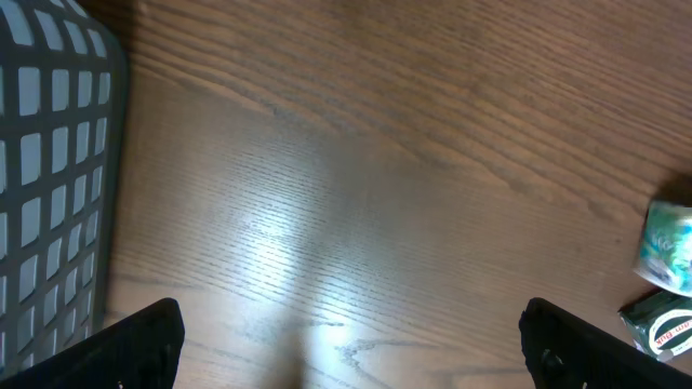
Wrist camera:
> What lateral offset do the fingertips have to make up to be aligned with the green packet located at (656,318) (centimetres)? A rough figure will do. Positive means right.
+30
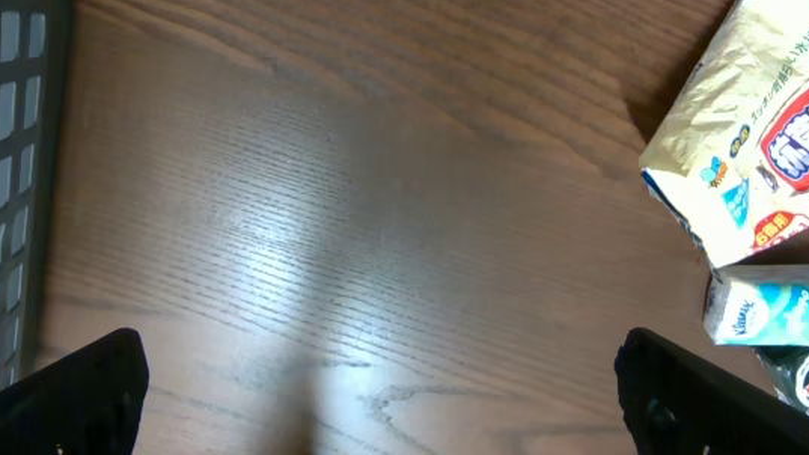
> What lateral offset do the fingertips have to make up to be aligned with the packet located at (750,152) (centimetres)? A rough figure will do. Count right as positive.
+21
